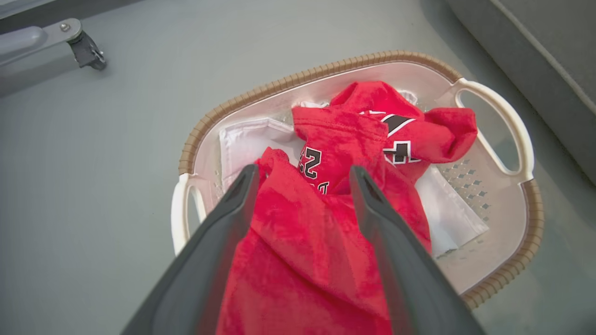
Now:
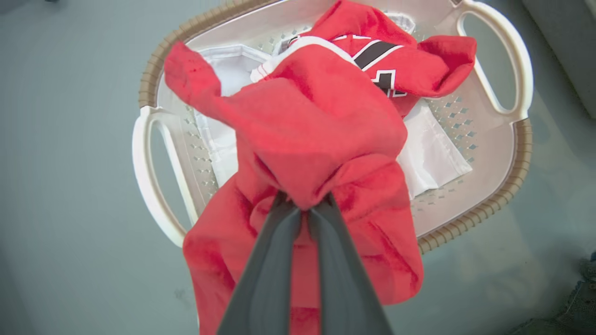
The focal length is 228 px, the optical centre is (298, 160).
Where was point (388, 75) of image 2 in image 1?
[404, 145]
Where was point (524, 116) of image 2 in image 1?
[530, 177]
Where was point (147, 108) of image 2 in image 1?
[186, 175]
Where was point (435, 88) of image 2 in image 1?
[445, 155]
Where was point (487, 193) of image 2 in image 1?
[509, 253]
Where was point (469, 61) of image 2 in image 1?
[472, 130]
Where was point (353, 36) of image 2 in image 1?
[369, 111]
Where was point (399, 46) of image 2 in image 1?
[411, 120]
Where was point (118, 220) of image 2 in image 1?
[128, 283]
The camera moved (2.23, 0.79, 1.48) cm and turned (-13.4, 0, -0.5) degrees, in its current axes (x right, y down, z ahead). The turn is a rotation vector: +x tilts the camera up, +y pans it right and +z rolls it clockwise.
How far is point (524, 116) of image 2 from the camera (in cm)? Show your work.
Match in image 1: (530, 177)
Lens distortion: too large to triangulate
Depth by eye ~ 17.5 cm
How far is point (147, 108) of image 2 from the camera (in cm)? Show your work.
Match in image 1: (186, 175)
Lens distortion: small
Corrected for the turn = (186, 175) rotated by (13.4, 0, 0.5) degrees = (185, 120)
Disparity in x = 185 - 147 = 38 px
Pixels from centre = 185 - 298 = -113 px
Depth = (focal length * move right - pixels from centre * move ahead) / disparity = (228 * 2.23 - (-113) * 1.48) / 38 = (508.44 - (-167.24)) / 38 = 675.68 / 38 = 17.8 cm
